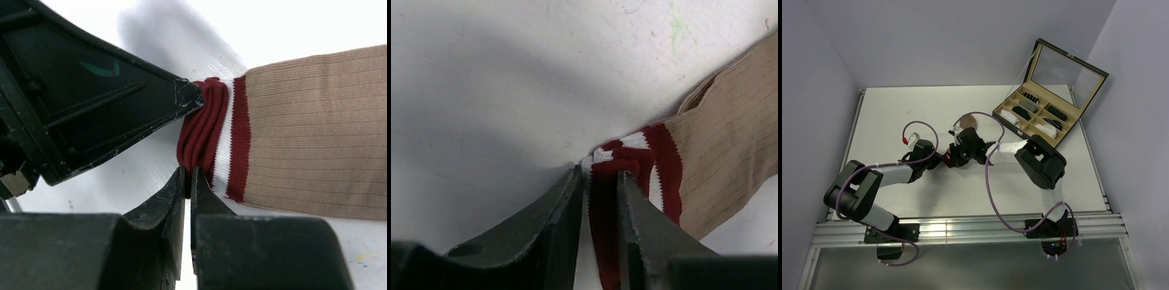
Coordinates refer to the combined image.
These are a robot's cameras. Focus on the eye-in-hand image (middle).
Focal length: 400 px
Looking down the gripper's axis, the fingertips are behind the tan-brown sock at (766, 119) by 0.060 metres.
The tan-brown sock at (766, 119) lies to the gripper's right.
